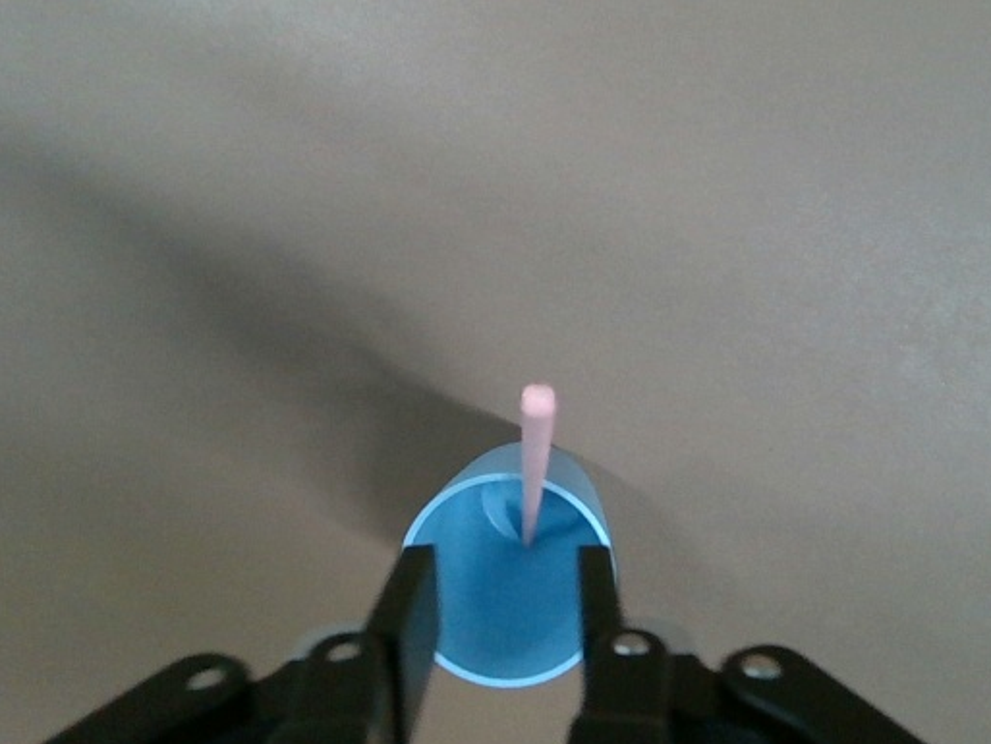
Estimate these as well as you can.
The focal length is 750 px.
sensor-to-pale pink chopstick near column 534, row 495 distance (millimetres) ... 308
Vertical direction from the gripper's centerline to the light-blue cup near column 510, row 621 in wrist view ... down
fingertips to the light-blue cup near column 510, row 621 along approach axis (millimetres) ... 135
